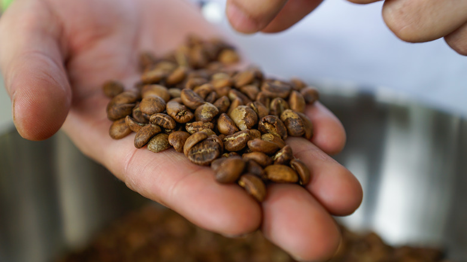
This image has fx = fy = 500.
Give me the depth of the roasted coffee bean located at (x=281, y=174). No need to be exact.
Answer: 16cm
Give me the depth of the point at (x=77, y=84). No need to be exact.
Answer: 22cm
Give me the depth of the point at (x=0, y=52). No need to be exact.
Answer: 19cm
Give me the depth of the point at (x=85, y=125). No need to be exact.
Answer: 20cm
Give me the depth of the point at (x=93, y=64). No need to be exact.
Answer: 23cm
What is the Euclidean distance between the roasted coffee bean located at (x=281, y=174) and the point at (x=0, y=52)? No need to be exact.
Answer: 12cm
